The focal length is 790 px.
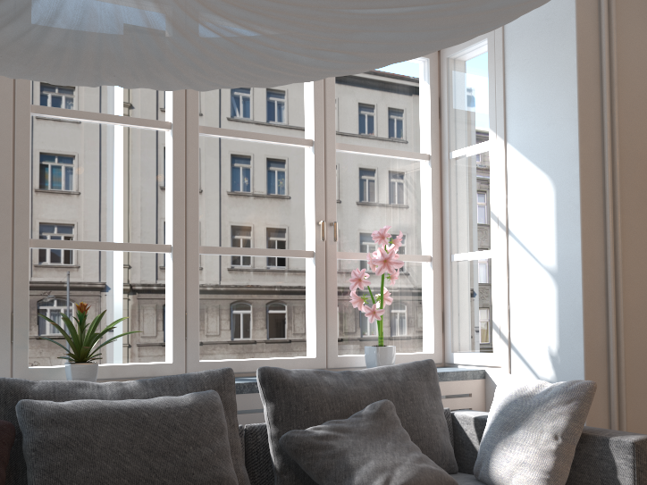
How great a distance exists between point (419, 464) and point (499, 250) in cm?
133

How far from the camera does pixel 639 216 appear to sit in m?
3.47

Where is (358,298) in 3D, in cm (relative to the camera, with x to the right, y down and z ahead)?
(17, 27, 373)

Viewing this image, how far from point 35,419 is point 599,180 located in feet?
7.88

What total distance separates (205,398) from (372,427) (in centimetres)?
62

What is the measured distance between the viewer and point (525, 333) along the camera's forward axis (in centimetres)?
354

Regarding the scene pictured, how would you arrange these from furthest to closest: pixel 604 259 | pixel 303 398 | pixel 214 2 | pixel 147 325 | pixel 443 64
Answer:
pixel 147 325, pixel 443 64, pixel 604 259, pixel 303 398, pixel 214 2

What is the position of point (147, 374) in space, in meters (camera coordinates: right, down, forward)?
(-0.73, 0.55, 3.30)

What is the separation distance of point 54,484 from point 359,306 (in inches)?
69.6

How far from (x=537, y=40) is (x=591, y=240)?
3.13 feet

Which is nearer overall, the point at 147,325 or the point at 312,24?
the point at 312,24

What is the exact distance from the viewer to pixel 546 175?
3478mm

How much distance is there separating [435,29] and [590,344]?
243 centimetres

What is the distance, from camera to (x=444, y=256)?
13.4ft

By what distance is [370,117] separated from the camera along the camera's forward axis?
54.1 meters

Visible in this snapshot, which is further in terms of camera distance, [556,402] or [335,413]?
[335,413]

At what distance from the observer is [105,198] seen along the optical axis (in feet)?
182

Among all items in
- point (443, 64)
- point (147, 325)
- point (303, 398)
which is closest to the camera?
point (303, 398)

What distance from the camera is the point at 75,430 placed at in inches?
94.0

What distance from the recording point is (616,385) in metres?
3.25

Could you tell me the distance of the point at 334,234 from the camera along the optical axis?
12.3 feet

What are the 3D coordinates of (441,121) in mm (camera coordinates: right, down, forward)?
(621, -640, 4187)

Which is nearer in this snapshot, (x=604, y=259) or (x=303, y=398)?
(x=303, y=398)
